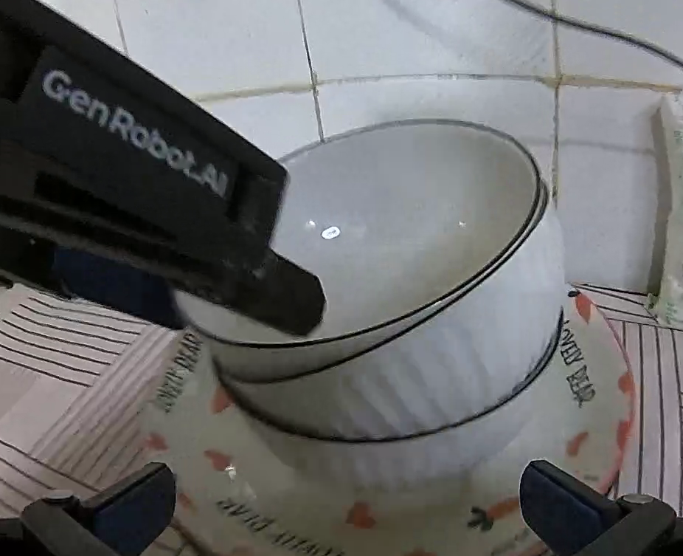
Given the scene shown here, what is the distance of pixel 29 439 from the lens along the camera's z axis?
28.1 cm

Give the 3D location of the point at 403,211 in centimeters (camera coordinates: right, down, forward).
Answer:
(2.4, -2.6, 21.3)

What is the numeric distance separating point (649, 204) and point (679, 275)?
0.185 ft

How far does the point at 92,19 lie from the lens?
0.386m

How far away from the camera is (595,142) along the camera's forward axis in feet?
0.972

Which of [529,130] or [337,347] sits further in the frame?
[529,130]

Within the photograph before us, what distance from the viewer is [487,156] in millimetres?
190

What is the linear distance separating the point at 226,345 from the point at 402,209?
9.4 cm

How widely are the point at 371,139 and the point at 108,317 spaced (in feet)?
0.839

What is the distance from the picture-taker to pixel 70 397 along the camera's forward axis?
31.0cm

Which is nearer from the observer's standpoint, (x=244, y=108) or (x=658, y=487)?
(x=658, y=487)

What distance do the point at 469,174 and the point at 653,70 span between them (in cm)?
16.2

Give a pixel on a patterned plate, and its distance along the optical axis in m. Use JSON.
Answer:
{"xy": [589, 422], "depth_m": 0.183}

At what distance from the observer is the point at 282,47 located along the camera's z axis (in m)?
0.345

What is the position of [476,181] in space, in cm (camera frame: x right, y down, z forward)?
(4.8, -3.5, 19.3)

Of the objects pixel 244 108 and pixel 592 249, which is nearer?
pixel 592 249

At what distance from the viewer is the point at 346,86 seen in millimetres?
344

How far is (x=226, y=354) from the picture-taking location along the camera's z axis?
0.155m
